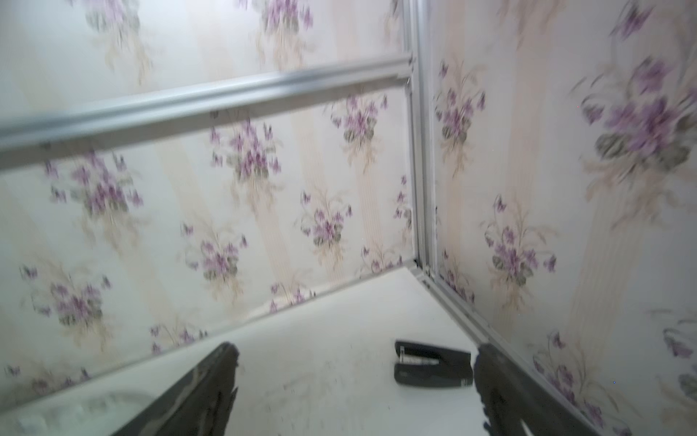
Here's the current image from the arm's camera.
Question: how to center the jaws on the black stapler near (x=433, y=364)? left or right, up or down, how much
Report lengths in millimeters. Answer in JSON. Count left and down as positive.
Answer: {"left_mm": -111, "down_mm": 228}

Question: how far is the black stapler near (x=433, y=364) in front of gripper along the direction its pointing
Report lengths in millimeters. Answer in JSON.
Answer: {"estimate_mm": 152}

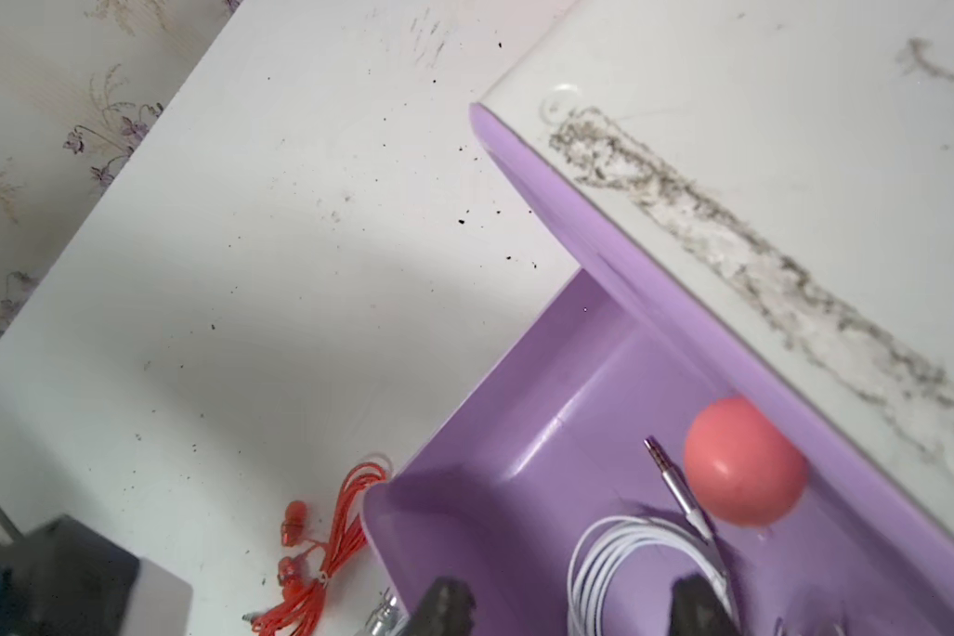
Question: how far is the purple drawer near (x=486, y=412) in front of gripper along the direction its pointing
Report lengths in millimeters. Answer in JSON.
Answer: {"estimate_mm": 140}

